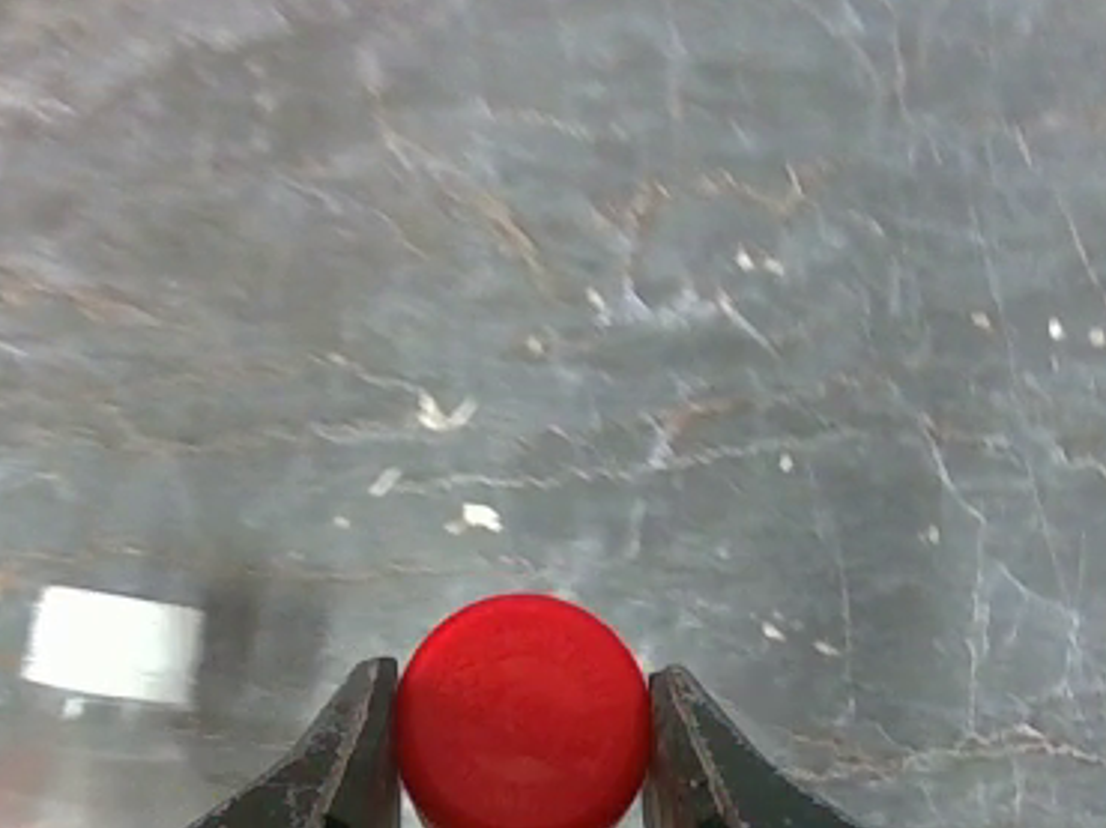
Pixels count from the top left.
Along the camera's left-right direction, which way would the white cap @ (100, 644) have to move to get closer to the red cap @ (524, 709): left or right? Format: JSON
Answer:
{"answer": "right"}
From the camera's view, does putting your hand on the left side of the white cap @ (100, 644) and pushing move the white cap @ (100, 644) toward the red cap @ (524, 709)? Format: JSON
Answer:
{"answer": "yes"}
